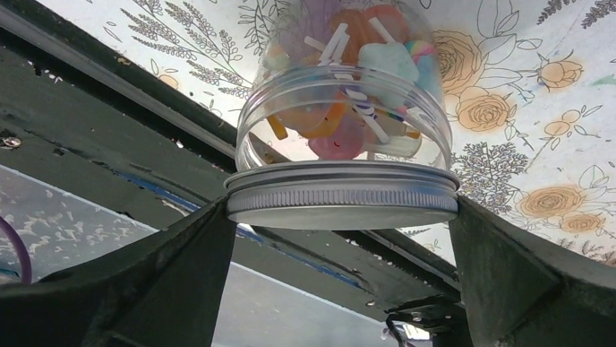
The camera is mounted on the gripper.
[request] how much do we shift the wrist sideways to center the fingers on the lid at (330, 195)
(Unit: mm) A rough figure will do.
[reply] 3 millimetres left
[request] Compute the depth of the lid at (330, 195) in camera coordinates.
A: 15 millimetres
B: 57 millimetres
C: 110 millimetres
D: 29 millimetres
[reply] C
